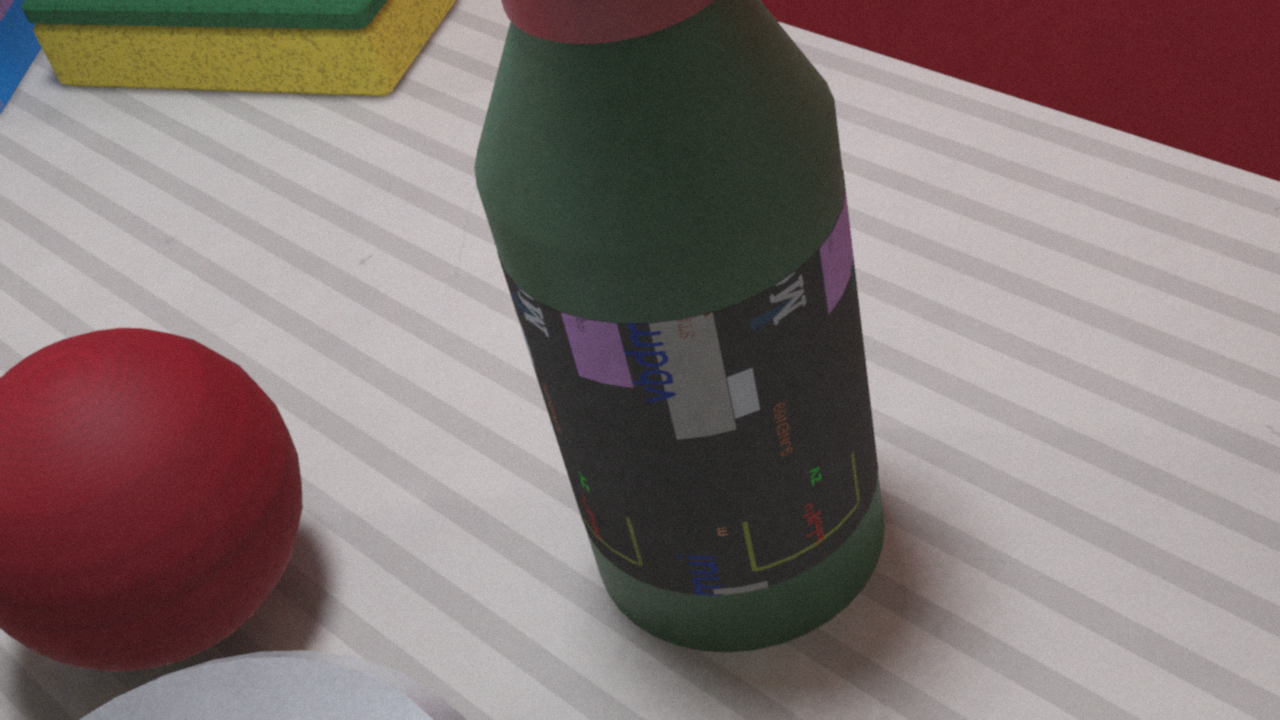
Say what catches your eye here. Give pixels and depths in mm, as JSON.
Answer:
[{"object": "ball", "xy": [139, 499], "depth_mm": 234}]

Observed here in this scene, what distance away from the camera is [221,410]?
0.808 ft

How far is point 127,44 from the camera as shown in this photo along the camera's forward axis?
40.5cm

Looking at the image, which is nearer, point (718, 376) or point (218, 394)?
point (718, 376)

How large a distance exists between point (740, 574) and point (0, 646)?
0.455 ft

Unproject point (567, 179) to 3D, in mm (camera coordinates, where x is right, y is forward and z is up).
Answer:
(-9, 194, 22)

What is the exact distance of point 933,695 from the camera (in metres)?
0.238

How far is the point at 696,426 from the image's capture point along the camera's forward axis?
0.215 metres

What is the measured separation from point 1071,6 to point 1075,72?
0.024 m

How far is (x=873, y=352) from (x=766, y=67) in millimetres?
109

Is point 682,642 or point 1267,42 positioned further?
point 1267,42

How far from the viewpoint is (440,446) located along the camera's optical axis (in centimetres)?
29.7

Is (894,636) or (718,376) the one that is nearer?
(718,376)

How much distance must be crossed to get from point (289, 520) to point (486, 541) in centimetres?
3.7

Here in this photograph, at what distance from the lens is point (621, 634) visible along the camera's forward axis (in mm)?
257

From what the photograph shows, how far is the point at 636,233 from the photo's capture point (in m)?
0.193

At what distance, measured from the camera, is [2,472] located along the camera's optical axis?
0.235 meters

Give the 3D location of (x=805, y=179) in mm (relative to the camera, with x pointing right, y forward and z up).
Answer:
(21, 198, 23)
